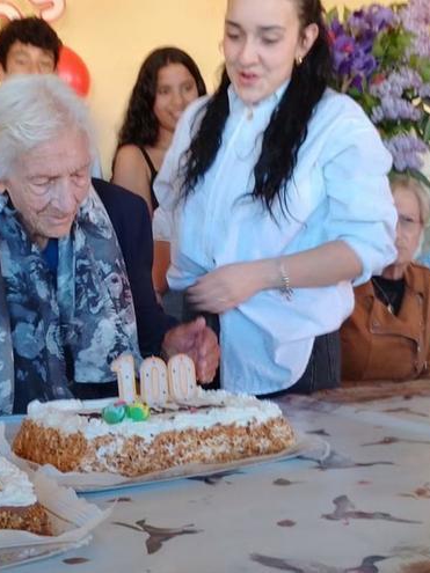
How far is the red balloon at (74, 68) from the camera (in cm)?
418.8
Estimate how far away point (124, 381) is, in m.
1.601
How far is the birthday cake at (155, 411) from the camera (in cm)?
143.2
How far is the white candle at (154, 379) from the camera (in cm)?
162.1
